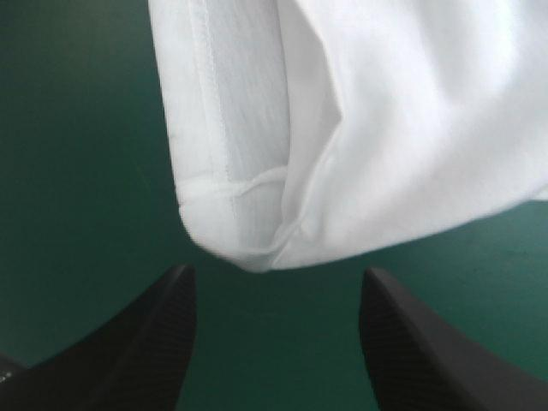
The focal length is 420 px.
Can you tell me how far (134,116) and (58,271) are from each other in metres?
0.080

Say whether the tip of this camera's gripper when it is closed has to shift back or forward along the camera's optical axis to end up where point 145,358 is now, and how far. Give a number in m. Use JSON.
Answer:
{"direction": "back", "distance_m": 0.042}

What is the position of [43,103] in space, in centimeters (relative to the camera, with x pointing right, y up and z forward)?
(-9.0, 3.2, 16.7)

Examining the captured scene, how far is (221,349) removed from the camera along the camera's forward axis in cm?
18.5

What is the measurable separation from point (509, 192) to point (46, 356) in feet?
0.695

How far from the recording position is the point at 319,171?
14.4 centimetres

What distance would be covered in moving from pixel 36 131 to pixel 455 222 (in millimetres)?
159

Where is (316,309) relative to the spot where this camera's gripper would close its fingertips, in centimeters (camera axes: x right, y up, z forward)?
(1.6, -1.8, 4.9)

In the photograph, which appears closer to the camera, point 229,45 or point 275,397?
point 229,45

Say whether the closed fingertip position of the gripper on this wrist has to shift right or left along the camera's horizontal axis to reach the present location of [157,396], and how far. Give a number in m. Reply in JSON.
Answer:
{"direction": "left", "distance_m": 0.026}

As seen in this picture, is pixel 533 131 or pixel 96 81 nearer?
pixel 533 131

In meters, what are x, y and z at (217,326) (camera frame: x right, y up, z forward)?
(-0.024, -0.060, 0.182)

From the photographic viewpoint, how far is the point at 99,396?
0.061 m

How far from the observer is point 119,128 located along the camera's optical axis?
0.538 ft

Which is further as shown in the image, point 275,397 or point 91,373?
point 275,397

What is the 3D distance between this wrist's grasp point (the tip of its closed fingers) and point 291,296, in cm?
5.1

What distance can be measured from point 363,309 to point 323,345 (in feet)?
0.218

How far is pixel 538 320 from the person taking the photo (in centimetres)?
15.8

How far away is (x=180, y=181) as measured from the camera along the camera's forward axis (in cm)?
15.9

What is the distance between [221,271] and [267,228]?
2.9 cm

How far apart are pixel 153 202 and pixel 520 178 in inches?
5.08

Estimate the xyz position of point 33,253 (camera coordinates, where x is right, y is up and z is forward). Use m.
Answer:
(-0.104, -0.030, 0.186)

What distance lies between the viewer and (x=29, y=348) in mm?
206

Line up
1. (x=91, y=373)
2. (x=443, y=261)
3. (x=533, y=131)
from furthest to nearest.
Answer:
(x=443, y=261)
(x=533, y=131)
(x=91, y=373)

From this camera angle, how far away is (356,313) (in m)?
0.169

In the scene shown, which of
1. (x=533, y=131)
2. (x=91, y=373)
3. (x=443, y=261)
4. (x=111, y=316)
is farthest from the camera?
(x=111, y=316)

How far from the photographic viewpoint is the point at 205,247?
0.164 metres
